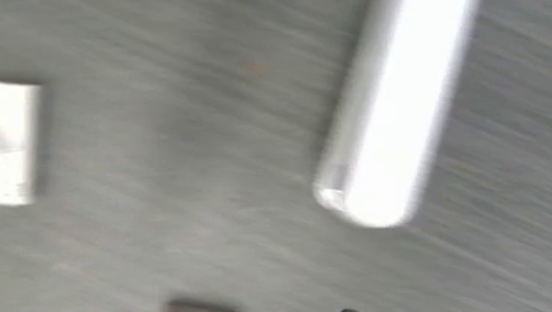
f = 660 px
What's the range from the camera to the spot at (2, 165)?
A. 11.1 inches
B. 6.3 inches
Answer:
A
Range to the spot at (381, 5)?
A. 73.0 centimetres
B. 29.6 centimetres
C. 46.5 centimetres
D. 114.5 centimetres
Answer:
B
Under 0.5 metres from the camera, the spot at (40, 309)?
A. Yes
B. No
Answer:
A
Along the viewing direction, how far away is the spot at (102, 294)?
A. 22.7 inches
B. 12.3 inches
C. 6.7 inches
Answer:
B
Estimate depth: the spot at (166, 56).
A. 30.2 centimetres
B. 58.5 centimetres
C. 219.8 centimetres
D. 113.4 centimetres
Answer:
A
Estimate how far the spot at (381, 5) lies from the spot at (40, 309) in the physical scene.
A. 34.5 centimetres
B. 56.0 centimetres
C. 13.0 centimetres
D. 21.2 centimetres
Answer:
D
